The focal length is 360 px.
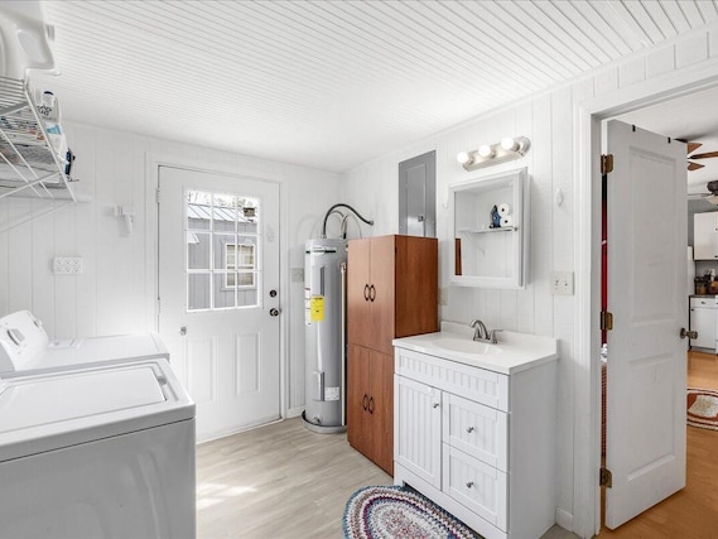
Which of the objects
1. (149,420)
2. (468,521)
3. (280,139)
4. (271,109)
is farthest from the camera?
(280,139)

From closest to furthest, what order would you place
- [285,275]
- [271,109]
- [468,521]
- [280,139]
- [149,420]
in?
[149,420]
[468,521]
[271,109]
[280,139]
[285,275]

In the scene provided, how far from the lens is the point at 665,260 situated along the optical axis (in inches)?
79.4

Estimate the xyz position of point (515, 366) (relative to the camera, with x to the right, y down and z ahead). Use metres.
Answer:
(0.73, 0.45, 1.66)

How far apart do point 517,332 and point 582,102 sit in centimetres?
128

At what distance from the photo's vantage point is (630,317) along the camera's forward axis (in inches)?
74.0

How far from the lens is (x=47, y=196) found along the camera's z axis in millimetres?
2308

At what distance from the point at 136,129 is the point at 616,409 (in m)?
3.45

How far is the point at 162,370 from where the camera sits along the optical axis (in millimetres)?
1653

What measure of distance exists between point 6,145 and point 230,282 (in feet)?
5.72

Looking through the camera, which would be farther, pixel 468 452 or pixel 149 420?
pixel 468 452

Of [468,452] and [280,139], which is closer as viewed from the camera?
[468,452]

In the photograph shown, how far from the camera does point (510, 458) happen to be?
5.46 feet

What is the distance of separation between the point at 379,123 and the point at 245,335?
2.02m

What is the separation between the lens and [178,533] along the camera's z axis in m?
1.18

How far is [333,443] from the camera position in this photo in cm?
286

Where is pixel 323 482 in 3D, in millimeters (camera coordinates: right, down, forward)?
(-221, 1355, 2322)

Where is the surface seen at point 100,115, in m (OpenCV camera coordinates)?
(-1.65, -0.98, 2.38)

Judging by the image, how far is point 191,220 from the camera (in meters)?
2.93

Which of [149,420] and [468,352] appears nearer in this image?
[149,420]

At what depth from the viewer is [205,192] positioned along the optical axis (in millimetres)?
2989

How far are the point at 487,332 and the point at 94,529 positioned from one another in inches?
79.1

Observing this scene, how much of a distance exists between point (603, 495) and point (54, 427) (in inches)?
103
